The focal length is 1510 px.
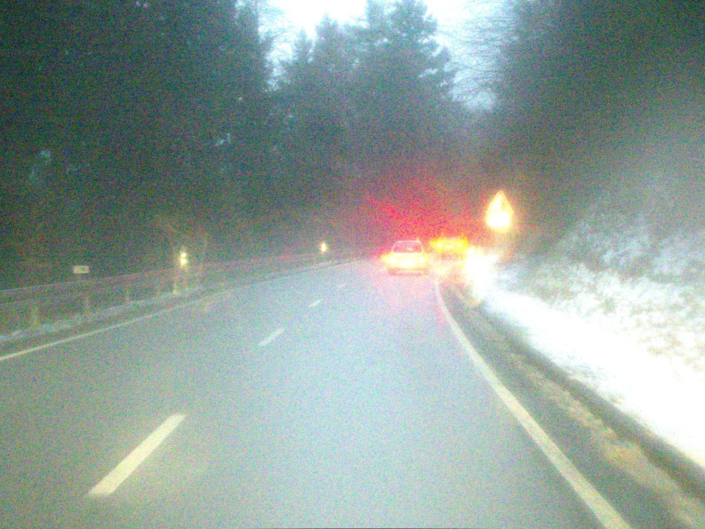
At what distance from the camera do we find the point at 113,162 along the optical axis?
47567 millimetres

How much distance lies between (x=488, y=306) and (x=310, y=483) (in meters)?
36.5

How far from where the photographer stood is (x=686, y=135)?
98.3 ft

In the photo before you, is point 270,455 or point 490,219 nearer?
point 270,455

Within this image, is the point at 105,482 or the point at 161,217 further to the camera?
the point at 161,217

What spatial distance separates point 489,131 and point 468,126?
0.63 metres

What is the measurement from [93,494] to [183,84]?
132ft

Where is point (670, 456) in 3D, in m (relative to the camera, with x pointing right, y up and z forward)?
(2.16, -1.29, 10.23)

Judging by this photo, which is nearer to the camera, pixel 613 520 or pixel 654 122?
pixel 613 520

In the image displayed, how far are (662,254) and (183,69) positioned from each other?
28.4 metres

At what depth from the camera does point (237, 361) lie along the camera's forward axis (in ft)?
58.8

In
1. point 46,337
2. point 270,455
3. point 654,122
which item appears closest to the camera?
point 270,455

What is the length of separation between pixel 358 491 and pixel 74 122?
1655 inches

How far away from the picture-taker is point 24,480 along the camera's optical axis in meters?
9.53

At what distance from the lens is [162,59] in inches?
1890

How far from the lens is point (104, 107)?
4632cm

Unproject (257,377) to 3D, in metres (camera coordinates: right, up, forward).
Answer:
(-1.04, -1.23, 16.57)

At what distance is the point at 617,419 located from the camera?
40.8 feet

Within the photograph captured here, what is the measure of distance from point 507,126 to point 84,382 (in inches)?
1227

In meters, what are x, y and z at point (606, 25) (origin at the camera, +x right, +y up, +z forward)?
(6.30, 5.88, 37.37)

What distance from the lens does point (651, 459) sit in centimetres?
1030

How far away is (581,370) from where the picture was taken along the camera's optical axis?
15861 mm

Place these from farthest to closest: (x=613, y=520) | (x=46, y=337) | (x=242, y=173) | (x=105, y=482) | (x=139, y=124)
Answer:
(x=242, y=173), (x=139, y=124), (x=46, y=337), (x=105, y=482), (x=613, y=520)
